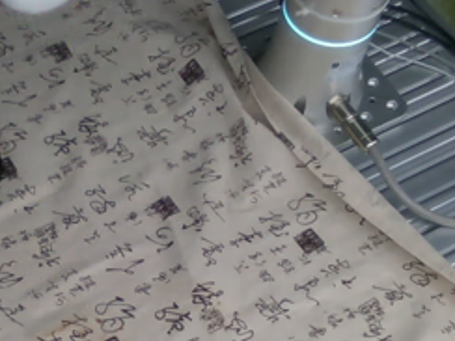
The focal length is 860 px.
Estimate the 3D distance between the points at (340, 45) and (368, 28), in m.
0.04
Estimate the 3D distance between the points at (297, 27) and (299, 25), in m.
0.006
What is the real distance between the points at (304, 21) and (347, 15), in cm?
5.6
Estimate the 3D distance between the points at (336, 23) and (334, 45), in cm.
3.9
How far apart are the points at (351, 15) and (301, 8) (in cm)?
6.3
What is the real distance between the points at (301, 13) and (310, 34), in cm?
2.9
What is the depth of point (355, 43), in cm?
108.2
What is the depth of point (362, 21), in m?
1.05
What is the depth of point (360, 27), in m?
1.05
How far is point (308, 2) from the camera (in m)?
1.04
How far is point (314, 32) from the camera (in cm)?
107.0
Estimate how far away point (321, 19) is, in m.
1.05
